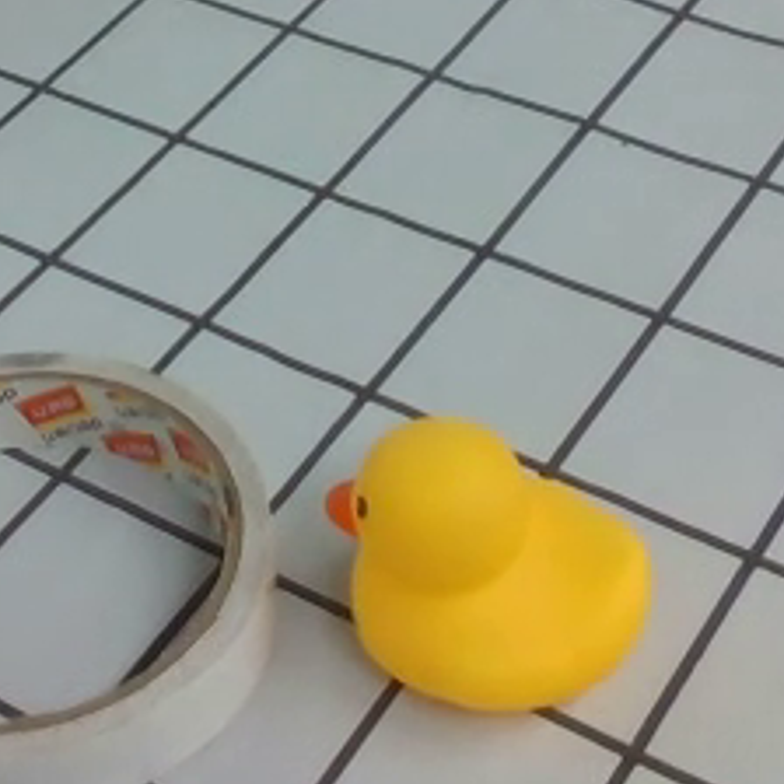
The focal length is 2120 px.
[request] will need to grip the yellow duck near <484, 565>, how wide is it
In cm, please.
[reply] I'd say 5.4 centimetres.
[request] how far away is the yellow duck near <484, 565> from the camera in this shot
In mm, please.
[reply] Maybe 359 millimetres.
